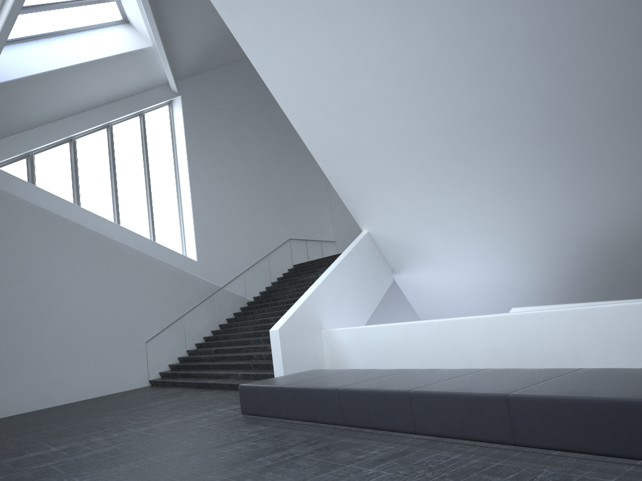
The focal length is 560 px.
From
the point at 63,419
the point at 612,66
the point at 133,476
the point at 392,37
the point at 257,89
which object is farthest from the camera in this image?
the point at 257,89

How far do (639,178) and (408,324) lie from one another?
4731 millimetres

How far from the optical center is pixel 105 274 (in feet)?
51.7

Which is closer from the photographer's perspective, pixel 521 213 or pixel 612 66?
pixel 612 66

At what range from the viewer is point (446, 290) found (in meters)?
17.0

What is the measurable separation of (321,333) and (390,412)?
6.95 meters

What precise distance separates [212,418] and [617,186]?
7.94 metres

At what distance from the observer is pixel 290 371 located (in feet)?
37.3

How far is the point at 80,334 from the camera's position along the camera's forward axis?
14.8 meters

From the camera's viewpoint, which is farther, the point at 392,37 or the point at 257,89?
the point at 257,89

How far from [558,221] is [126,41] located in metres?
12.4

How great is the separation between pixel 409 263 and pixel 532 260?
4459 millimetres

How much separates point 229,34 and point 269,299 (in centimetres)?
949

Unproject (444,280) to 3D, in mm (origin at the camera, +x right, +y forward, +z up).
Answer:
(3686, 16552, -1204)

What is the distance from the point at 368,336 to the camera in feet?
38.2

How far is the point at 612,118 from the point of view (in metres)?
8.53

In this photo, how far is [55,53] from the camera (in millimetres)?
13909

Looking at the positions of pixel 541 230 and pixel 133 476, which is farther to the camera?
pixel 541 230

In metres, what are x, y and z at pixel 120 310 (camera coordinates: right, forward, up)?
(-5.76, 15.94, -2.00)

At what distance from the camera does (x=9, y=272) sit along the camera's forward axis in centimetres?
1363

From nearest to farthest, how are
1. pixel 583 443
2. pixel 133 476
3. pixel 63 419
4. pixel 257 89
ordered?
pixel 583 443
pixel 133 476
pixel 63 419
pixel 257 89

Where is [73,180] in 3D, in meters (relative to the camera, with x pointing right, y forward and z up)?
(-7.16, 16.10, 1.75)

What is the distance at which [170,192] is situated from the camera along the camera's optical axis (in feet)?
62.5
